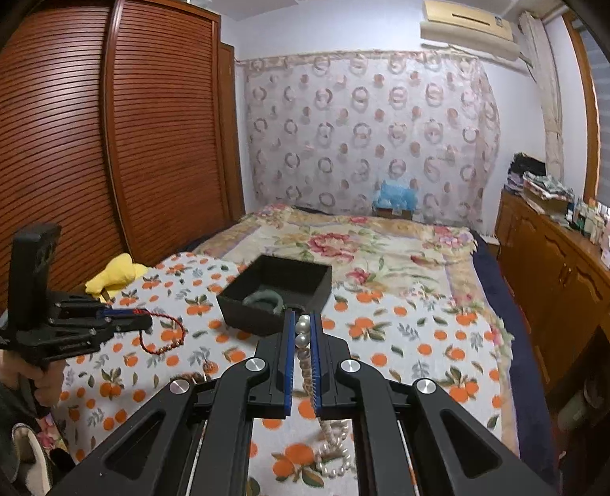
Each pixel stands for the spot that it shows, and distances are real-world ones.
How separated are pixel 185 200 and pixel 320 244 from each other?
734mm

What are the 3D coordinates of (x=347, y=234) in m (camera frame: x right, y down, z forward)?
(0.233, -0.072, 1.316)

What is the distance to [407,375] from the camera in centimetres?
24.6

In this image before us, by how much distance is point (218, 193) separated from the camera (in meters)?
1.387

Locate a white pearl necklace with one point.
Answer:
[334,454]

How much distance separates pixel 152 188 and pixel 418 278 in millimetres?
1206

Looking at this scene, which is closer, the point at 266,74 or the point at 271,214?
the point at 271,214

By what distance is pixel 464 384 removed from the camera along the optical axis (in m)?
0.216

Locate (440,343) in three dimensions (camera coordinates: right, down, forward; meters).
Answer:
(0.188, 0.130, 0.281)

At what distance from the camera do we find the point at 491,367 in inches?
8.85

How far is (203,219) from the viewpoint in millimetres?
1289

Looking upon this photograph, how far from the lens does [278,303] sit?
1.180 ft

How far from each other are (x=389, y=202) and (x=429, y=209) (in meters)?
0.369

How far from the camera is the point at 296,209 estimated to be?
1.611 meters

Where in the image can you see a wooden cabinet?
(560, 275)

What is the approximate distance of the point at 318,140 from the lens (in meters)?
2.023

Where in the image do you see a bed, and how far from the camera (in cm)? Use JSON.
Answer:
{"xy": [362, 248], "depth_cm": 116.8}

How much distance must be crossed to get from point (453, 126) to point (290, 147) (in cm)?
146.1

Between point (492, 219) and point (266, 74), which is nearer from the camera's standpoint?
point (492, 219)
